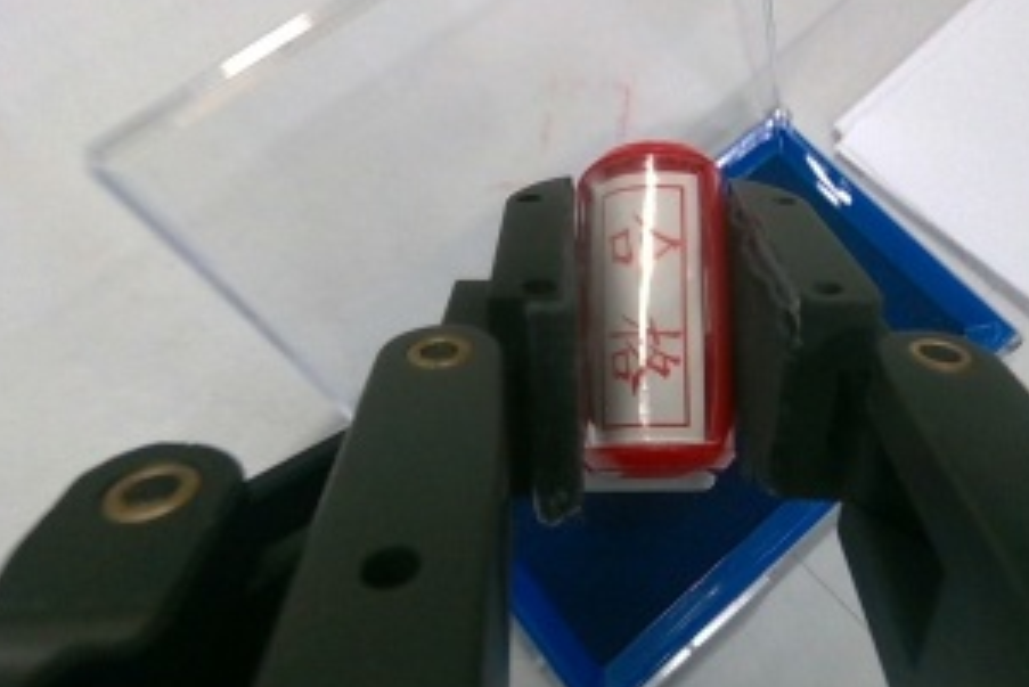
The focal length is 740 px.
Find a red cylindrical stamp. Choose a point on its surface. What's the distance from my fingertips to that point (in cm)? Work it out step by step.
Where the fingertips would meet: at (631, 282), depth ≈ 10.8 cm
Red cylindrical stamp: at (651, 193), depth ≈ 10.8 cm
Ahead = object depth − fingertip depth = 10.8 − 10.8 = 0.0 cm
Right of the fingertips ≈ 0.3 cm
Down from the fingertips ≈ -1.3 cm
Straight-line distance = √(ahead² + right² + down²) = √(0.0² + 0.3² + (-1.3)²) = 1.3 cm
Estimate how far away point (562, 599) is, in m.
0.161
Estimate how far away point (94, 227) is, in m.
0.214
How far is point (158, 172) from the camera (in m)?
0.127
